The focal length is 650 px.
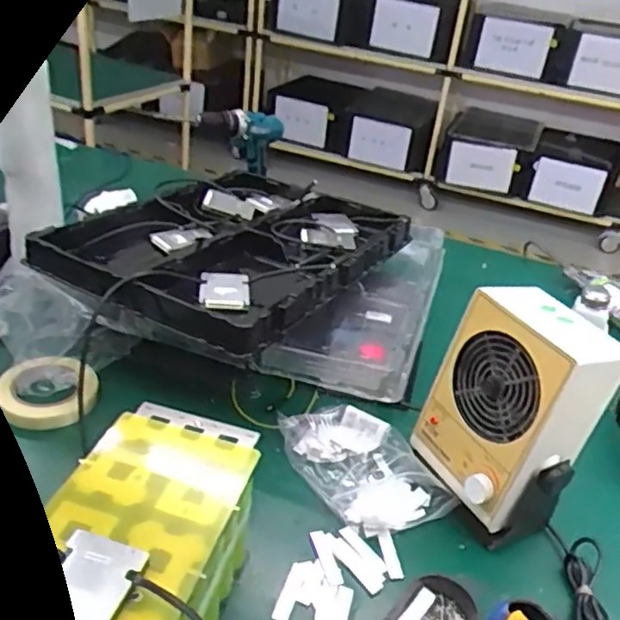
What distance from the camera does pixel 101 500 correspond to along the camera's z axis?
1.738ft

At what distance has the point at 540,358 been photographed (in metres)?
0.625

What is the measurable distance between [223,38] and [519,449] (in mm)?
2517

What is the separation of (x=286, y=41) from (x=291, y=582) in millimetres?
2318

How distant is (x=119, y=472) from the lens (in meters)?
0.555

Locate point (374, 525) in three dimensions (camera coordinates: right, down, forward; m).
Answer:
(0.068, 0.228, 0.692)

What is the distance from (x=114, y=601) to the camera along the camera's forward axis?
44.6cm

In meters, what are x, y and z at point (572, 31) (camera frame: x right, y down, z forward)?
(1.036, -1.101, 2.583)

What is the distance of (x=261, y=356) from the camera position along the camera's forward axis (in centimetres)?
73.6

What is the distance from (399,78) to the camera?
2804 mm

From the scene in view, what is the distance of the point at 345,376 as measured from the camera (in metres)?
0.742

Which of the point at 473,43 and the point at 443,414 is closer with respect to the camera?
the point at 443,414

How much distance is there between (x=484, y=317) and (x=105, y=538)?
0.414 m

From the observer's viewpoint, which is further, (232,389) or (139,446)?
(232,389)

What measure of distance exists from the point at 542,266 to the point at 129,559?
3.224 feet

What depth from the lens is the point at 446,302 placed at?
121.6 cm

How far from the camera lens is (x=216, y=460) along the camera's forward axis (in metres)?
0.578

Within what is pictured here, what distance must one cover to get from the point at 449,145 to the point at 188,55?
3.678ft

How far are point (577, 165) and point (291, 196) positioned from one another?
2.027m

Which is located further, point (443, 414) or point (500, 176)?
point (500, 176)

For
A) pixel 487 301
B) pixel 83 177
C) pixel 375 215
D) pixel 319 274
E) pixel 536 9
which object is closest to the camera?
pixel 487 301

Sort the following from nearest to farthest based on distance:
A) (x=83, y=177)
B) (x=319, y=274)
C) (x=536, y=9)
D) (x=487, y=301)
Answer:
(x=487, y=301)
(x=319, y=274)
(x=83, y=177)
(x=536, y=9)

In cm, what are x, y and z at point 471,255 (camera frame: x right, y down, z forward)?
(30.0, -10.1, 121.3)
